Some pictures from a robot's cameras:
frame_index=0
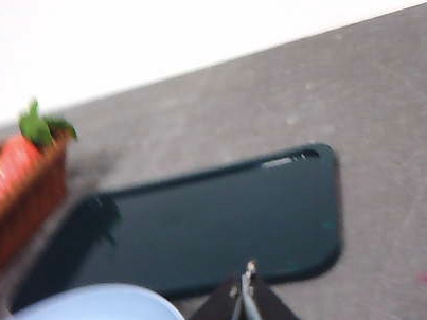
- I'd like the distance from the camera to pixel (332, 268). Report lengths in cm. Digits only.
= 30.0
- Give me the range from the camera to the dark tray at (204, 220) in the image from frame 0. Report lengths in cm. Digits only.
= 39.5
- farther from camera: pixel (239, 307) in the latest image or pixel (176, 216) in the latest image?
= pixel (176, 216) in the latest image
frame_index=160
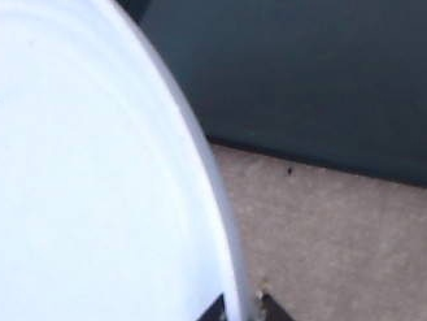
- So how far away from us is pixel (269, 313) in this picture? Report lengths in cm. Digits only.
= 11.5
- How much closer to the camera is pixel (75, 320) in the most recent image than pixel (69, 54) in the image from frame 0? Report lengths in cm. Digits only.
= 65.2
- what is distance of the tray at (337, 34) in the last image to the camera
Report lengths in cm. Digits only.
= 36.2
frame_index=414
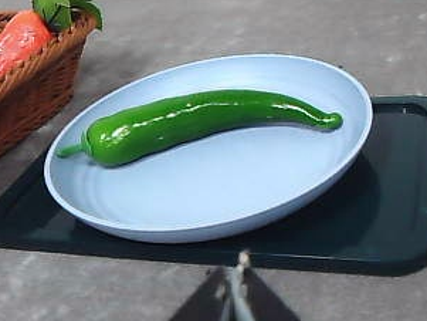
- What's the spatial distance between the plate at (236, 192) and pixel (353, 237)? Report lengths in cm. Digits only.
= 7.9
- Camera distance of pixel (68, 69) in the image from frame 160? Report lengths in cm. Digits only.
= 15.8
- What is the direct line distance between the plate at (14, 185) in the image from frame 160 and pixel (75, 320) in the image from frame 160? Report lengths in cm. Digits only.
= 4.5
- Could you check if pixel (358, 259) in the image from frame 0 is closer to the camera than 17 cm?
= No
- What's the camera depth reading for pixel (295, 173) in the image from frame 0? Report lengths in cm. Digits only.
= 40.7
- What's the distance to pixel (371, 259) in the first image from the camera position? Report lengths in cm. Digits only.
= 29.4
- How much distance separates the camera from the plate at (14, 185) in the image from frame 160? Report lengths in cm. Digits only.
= 18.0
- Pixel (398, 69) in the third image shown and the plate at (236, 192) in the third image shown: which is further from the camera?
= pixel (398, 69) in the third image shown
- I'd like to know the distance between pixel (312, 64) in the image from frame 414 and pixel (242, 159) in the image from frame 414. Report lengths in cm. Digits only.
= 8.8
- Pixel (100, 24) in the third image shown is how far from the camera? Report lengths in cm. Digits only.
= 53.0
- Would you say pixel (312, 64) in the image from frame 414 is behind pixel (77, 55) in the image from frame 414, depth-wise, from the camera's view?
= No
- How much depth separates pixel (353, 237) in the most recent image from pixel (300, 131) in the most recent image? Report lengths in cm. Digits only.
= 9.1
